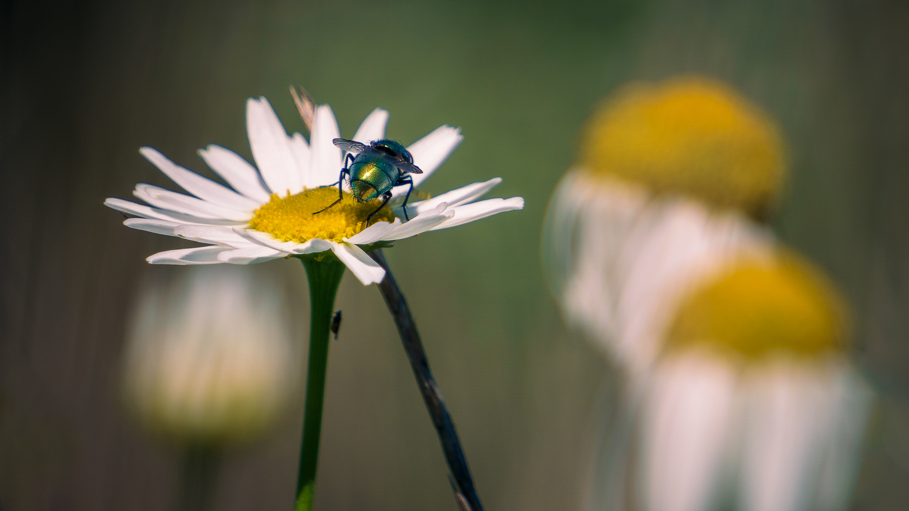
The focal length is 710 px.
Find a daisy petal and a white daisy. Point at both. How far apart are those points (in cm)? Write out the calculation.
Daisy petal: pixel (161, 213), depth ≈ 6.5 cm
White daisy: pixel (297, 196), depth ≈ 6.9 cm
Difference across the image ≈ 1.2 cm
Depth difference = 6.9 - 6.5 = 0.4 cm
Distance = sqrt(difference across the image^2 + depth difference^2) = sqrt(1.2^2 + 0.4^2) = 1.3 cm
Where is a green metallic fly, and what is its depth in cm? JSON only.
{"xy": [375, 172], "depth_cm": 6.9}
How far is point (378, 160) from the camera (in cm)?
7.0
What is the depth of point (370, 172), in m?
0.069
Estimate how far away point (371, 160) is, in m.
0.070
